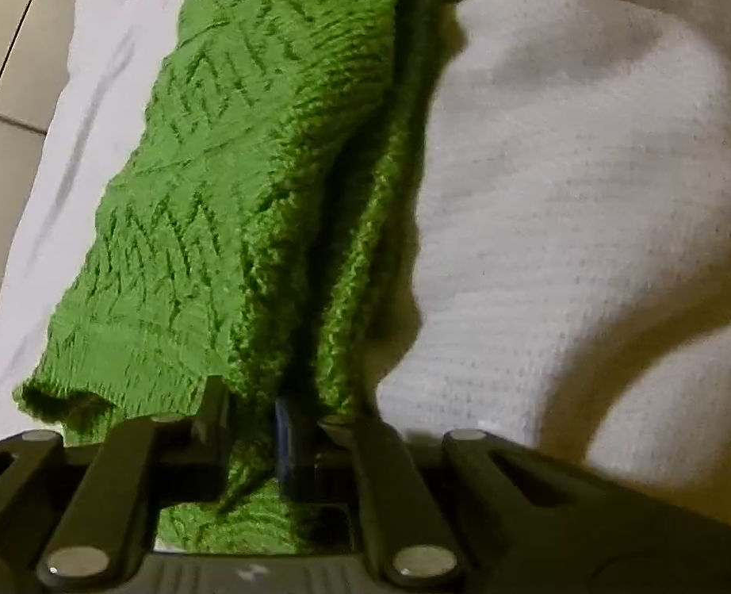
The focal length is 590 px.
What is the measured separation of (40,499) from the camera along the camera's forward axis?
0.07 metres

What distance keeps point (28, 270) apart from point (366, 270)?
0.72m

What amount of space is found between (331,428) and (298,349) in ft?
0.15

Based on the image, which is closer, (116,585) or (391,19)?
(116,585)

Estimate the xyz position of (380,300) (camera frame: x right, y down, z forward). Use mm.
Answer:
(4, 1, 149)

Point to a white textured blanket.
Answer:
(621, 140)

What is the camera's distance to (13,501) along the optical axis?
66mm

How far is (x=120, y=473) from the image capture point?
0.260 ft

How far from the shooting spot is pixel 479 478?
0.279 ft

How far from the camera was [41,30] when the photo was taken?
1.90m

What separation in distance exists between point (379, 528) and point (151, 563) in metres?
0.03

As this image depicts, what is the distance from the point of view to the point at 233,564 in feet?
0.21

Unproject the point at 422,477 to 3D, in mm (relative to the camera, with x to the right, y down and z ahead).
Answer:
(9, 27, 86)

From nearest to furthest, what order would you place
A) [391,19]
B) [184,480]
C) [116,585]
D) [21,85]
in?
[116,585] → [184,480] → [391,19] → [21,85]

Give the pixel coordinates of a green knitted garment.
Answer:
[263, 101]

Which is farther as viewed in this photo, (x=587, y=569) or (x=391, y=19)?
(x=391, y=19)

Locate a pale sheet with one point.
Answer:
[121, 5]

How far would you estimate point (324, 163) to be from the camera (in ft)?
0.50

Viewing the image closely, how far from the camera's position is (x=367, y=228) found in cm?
14.5

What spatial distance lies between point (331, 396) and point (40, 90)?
232.5cm
